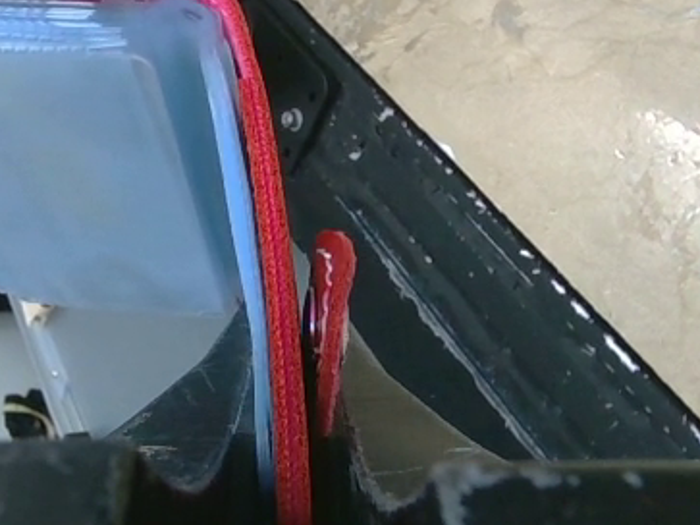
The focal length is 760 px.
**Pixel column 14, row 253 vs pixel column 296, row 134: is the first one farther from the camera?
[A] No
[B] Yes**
[A] No

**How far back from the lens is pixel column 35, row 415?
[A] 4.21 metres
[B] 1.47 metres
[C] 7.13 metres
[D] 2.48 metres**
[D] 2.48 metres

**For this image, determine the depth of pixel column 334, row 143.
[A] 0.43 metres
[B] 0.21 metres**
[A] 0.43 metres

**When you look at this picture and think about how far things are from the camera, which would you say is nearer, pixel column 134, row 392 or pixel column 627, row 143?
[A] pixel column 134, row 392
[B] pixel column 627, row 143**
[B] pixel column 627, row 143

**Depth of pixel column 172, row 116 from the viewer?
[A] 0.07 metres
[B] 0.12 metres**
[B] 0.12 metres

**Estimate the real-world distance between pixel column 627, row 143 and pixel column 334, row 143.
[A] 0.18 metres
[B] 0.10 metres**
[A] 0.18 metres

